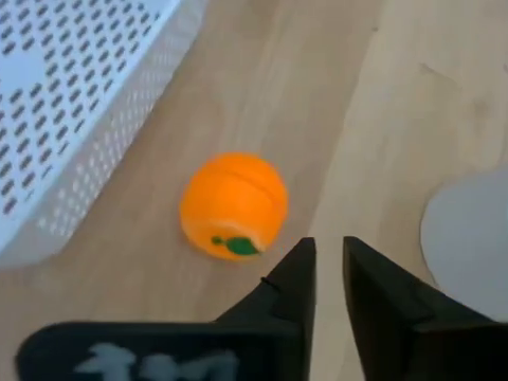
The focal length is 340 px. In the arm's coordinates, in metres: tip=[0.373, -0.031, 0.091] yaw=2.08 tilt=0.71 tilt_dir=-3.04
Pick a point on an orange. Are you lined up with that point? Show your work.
Orange: at (233, 206)
Going straight down, the gripper lands at: (258, 269)
Error right in the image ≈ -0.023 m
Error up in the image ≈ 0.024 m
Image right, in the arm's axes = (cos(yaw), sin(yaw)) = (cos(2.08), sin(2.08)) = (-0.487, 0.873)
Image up, in the arm's axes = (-sin(yaw), cos(yaw)) = (-0.873, -0.487)
Move = error right × image right + error up × image up = -0.023 × (-0.487, 0.873) + 0.024 × (-0.873, -0.487) = (-0.010, -0.032) m
New position = tip + move = (0.373, -0.031) + (-0.010, -0.032) = (0.363, -0.063) m
Distance to move = √((-0.010)² + (-0.032)²) = 0.034 m
Lined up (within 0.02 m)? 0.034 ≥ 0.02, so no
